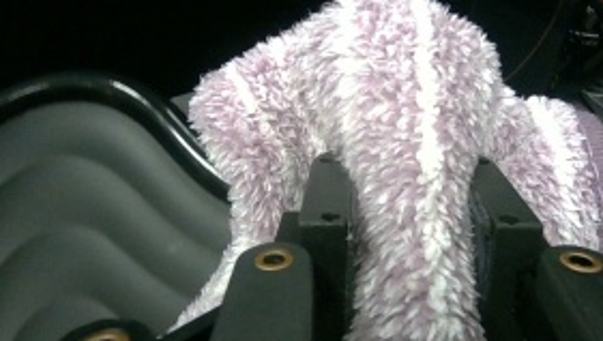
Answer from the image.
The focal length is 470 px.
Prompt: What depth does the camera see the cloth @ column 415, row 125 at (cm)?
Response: 9.6 cm

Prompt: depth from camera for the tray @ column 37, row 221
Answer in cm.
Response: 20.0 cm

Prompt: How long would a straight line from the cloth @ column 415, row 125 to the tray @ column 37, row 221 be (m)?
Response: 0.169 m

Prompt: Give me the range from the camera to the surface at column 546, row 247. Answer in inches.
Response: 2.9 in

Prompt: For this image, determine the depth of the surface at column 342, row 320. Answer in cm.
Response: 8.2 cm

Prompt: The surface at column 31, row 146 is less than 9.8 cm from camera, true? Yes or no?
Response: No

